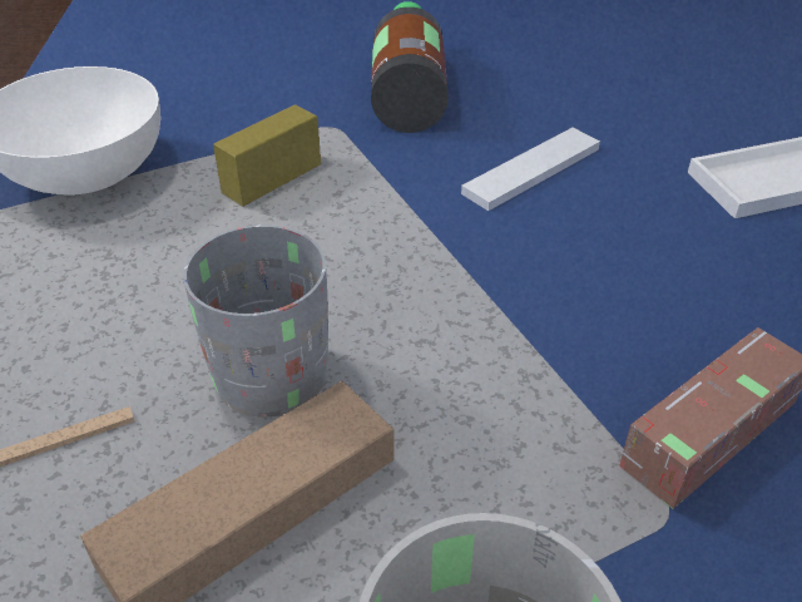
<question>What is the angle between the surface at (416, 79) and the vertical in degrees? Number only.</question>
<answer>0</answer>
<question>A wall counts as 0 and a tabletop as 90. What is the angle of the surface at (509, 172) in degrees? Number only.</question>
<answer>90</answer>
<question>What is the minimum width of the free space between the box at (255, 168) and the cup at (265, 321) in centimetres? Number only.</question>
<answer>12.8</answer>
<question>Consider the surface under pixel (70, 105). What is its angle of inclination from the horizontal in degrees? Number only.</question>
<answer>60</answer>
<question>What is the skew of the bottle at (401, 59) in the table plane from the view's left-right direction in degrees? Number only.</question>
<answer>90</answer>
